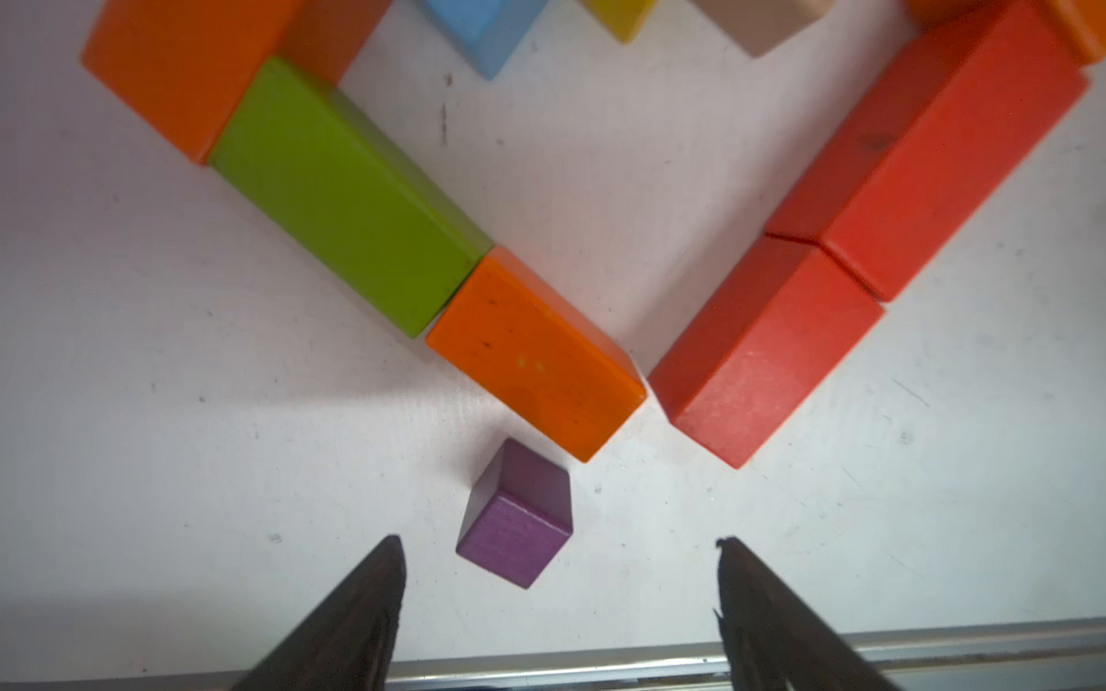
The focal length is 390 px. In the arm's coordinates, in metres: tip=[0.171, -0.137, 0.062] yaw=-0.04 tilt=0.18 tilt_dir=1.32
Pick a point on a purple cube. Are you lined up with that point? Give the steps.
Purple cube: pixel (516, 526)
Spot straight below the gripper: (549, 433)
Error right in the picture ≈ -0.011 m
Error up in the picture ≈ -0.014 m
Picture right, in the arm's axes = (cos(yaw), sin(yaw)) = (cos(-0.04), sin(-0.04)) = (0.999, -0.040)
Picture up, in the arm's axes = (-sin(yaw), cos(yaw)) = (0.040, 0.999)
Move = error right × picture right + error up × picture up = -0.011 × (0.999, -0.040) + (-0.014) × (0.040, 0.999) = (-0.012, -0.014) m
New position = tip + move = (0.171, -0.137) + (-0.012, -0.014) = (0.159, -0.151) m
Length of the move = √((-0.012)² + (-0.014)²) = 0.018 m
Lined up (within 0.02 m)? 0.018 < 0.02, so yes
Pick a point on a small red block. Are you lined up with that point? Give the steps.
Small red block: pixel (789, 312)
Spot straight below the gripper: (549, 433)
Error right in the picture ≈ 0.066 m
Error up in the picture ≈ 0.051 m
Picture right, in the arm's axes = (cos(yaw), sin(yaw)) = (cos(-0.04), sin(-0.04)) = (0.999, -0.040)
Picture up, in the arm's axes = (-sin(yaw), cos(yaw)) = (0.040, 0.999)
Move = error right × picture right + error up × picture up = 0.066 × (0.999, -0.040) + 0.051 × (0.040, 0.999) = (0.068, 0.048) m
New position = tip + move = (0.171, -0.137) + (0.068, 0.048) = (0.239, -0.089) m
Length of the move = √(0.068² + 0.048²) = 0.083 m
Lined up (within 0.02 m)? 0.083 ≥ 0.02, so no
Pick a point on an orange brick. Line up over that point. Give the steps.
Orange brick: pixel (508, 329)
Spot straight below the gripper: (549, 433)
Error right in the picture ≈ -0.011 m
Error up in the picture ≈ 0.048 m
Picture right, in the arm's axes = (cos(yaw), sin(yaw)) = (cos(-0.04), sin(-0.04)) = (0.999, -0.040)
Picture up, in the arm's axes = (-sin(yaw), cos(yaw)) = (0.040, 0.999)
Move = error right × picture right + error up × picture up = -0.011 × (0.999, -0.040) + 0.048 × (0.040, 0.999) = (-0.009, 0.048) m
New position = tip + move = (0.171, -0.137) + (-0.009, 0.048) = (0.162, -0.089) m
Length of the move = √((-0.009)² + 0.048²) = 0.049 m
Lined up before the move (within 0.02 m)? 0.049 ≥ 0.02, so no
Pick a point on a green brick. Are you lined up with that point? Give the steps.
Green brick: pixel (301, 152)
Spot straight below the gripper: (549, 433)
Error right in the picture ≈ -0.058 m
Error up in the picture ≈ 0.089 m
Picture right, in the arm's axes = (cos(yaw), sin(yaw)) = (cos(-0.04), sin(-0.04)) = (0.999, -0.040)
Picture up, in the arm's axes = (-sin(yaw), cos(yaw)) = (0.040, 0.999)
Move = error right × picture right + error up × picture up = -0.058 × (0.999, -0.040) + 0.089 × (0.040, 0.999) = (-0.054, 0.091) m
New position = tip + move = (0.171, -0.137) + (-0.054, 0.091) = (0.117, -0.046) m
Length of the move = √((-0.054)² + 0.091²) = 0.106 m
Lined up (within 0.02 m)? 0.106 ≥ 0.02, so no
